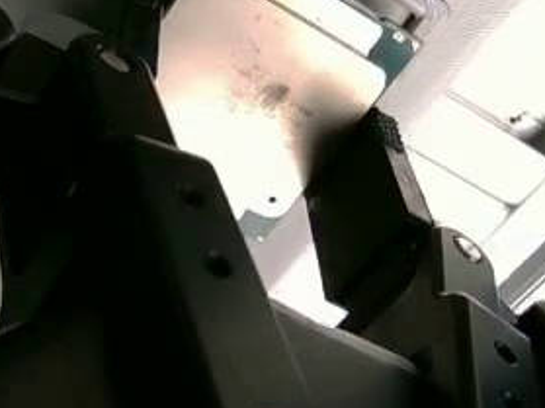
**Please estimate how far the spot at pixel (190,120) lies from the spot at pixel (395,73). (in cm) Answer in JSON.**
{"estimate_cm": 4.1}

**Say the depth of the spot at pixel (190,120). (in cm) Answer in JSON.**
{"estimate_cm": 15.0}

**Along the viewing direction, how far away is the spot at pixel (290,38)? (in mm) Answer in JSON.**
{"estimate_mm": 144}

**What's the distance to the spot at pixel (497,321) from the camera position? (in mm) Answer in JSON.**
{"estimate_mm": 112}

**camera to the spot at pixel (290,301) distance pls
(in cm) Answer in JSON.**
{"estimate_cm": 21.3}

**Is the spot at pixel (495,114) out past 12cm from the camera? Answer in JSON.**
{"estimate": true}

